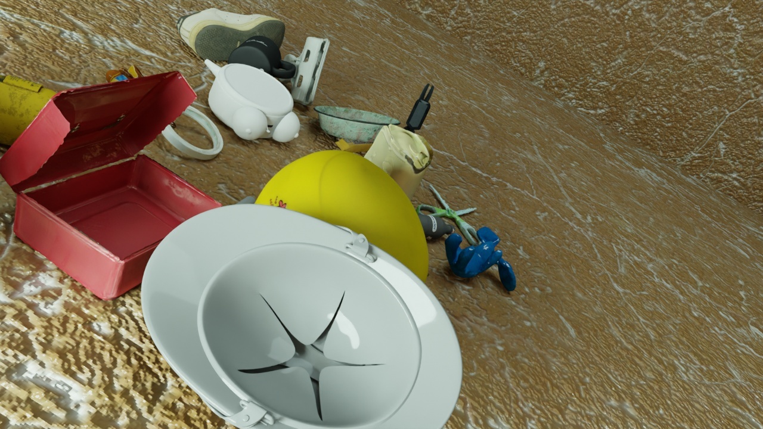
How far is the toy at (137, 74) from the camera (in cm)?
75.9
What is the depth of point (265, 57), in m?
0.966
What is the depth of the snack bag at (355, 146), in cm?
99.1
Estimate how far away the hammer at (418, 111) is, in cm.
99.9
